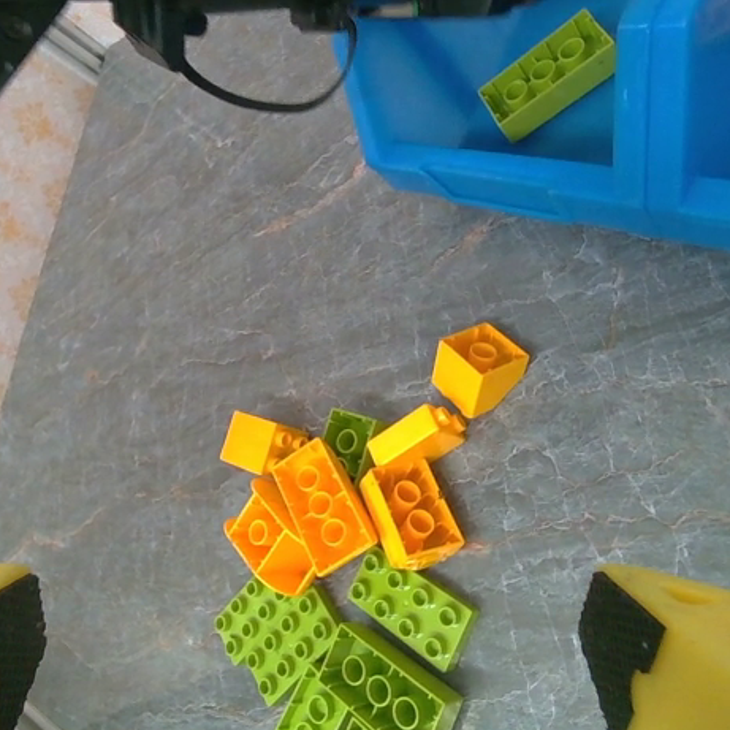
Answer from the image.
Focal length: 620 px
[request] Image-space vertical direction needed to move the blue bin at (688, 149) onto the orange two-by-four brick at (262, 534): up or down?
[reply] Down
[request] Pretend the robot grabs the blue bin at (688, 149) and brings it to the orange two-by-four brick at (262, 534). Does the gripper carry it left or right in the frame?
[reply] Left
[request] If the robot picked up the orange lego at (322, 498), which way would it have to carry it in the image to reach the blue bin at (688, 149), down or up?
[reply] Up
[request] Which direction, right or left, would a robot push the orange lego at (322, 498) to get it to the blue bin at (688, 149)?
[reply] Right
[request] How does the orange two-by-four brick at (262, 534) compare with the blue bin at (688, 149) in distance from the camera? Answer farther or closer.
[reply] Farther
